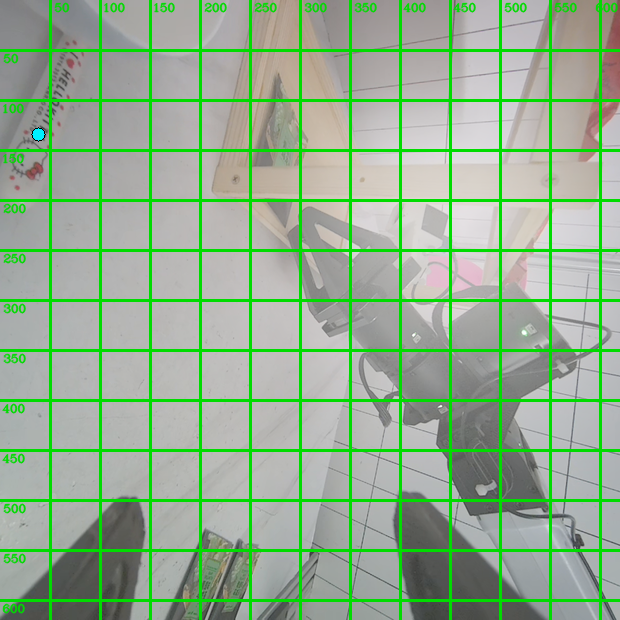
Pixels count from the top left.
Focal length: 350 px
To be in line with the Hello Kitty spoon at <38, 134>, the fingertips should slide 99 millimetres to the left.
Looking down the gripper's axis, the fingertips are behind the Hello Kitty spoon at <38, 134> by 111 millimetres.
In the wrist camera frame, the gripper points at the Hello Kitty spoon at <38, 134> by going up.
